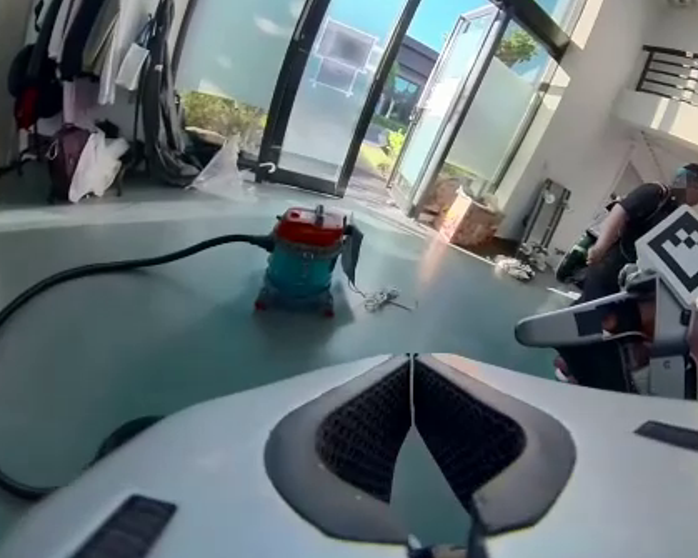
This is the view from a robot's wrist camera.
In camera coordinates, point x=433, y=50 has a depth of 6.4 feet.
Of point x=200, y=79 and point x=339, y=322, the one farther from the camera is point x=200, y=79.
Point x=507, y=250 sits 9.1 feet from the camera.
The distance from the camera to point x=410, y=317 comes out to 4.6 feet.
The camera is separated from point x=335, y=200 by 7.9 feet.
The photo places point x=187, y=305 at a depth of 3.5 feet.
